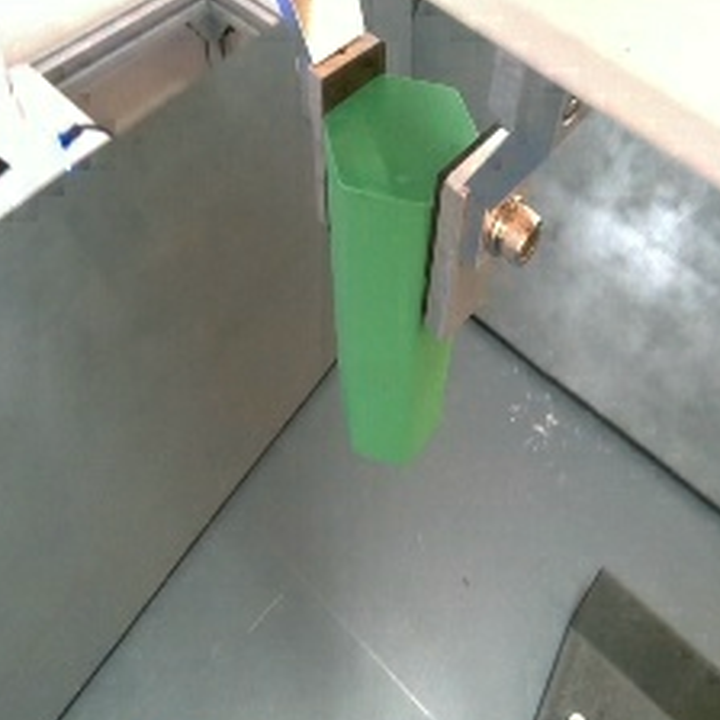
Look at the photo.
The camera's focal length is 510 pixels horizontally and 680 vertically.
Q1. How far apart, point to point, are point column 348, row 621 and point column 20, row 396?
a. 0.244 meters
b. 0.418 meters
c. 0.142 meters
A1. a.

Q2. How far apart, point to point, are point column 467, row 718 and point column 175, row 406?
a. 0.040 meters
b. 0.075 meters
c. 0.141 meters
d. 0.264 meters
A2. d.

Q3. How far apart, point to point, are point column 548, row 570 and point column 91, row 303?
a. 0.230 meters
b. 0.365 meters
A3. b.

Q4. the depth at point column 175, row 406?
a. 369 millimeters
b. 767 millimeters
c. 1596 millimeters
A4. a.

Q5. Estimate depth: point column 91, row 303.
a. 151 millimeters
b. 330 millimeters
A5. b.

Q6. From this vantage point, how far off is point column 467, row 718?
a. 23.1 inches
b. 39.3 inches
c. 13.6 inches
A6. c.

